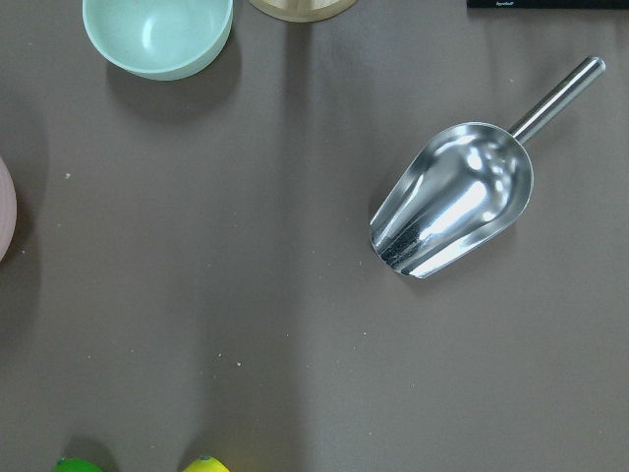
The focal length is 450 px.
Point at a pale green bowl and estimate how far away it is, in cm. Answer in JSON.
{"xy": [160, 39], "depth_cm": 44.2}
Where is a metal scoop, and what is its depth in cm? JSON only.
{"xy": [466, 187], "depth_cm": 39.9}
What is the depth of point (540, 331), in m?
0.402
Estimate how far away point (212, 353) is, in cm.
41.5
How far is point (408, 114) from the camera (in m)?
0.432
